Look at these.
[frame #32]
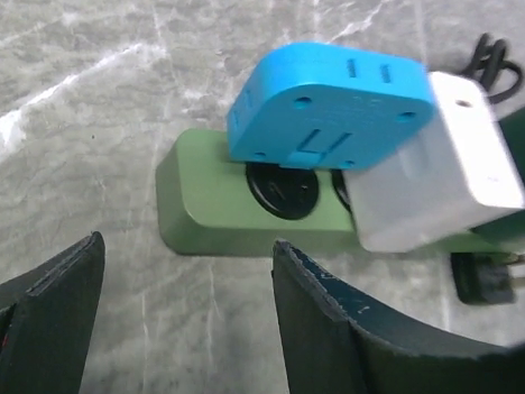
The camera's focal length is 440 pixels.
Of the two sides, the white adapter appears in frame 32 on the right.
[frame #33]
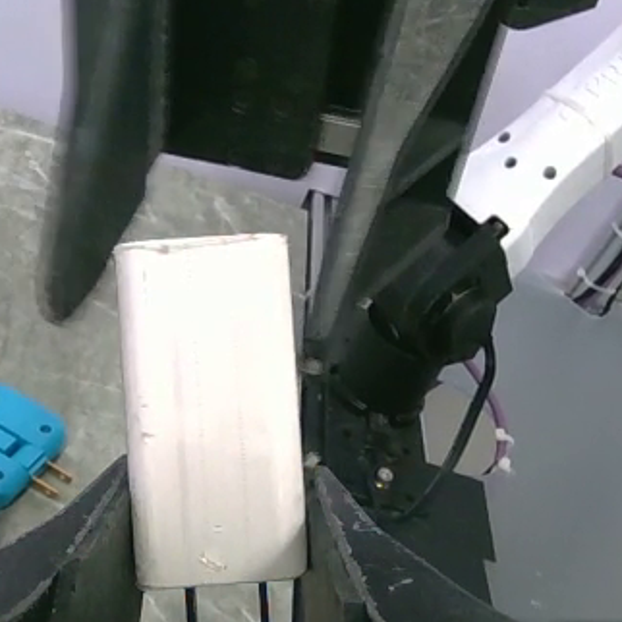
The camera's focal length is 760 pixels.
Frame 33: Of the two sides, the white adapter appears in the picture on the left.
